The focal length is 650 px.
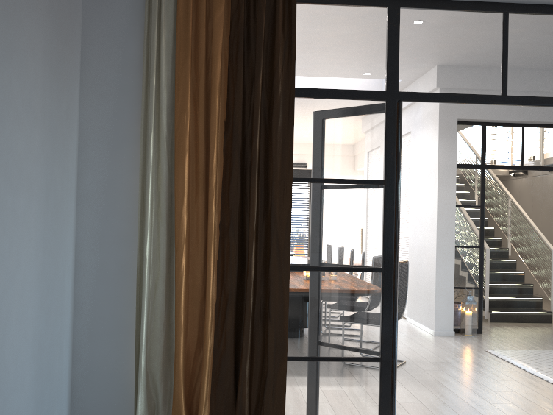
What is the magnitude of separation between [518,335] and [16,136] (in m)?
7.38

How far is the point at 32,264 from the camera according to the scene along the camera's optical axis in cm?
270

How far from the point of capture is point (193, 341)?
3424 mm

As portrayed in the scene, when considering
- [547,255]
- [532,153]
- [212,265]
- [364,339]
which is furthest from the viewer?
[547,255]

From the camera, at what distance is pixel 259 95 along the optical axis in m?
3.43

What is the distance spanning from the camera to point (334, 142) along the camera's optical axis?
382 centimetres

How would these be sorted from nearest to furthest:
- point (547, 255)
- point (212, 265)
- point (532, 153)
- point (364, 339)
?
1. point (212, 265)
2. point (364, 339)
3. point (532, 153)
4. point (547, 255)

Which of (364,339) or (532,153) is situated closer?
(364,339)

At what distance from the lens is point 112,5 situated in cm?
352

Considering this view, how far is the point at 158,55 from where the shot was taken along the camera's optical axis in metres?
3.50

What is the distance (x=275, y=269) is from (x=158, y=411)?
980mm

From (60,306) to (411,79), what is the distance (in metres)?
2.34

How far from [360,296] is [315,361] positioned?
458 mm

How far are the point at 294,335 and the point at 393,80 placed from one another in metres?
1.60

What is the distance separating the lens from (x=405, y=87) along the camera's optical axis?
3863mm

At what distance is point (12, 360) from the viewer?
97.3 inches

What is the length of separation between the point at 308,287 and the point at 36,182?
1.70 meters

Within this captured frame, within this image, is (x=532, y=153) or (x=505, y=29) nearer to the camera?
(x=505, y=29)

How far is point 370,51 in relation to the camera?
12.6 feet

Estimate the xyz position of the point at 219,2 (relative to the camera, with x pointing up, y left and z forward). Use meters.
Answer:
(1.09, 0.30, 3.48)

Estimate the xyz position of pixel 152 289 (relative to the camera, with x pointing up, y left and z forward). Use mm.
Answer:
(-434, 656, 3434)

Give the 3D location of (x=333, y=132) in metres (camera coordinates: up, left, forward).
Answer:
(0.44, -0.33, 3.82)
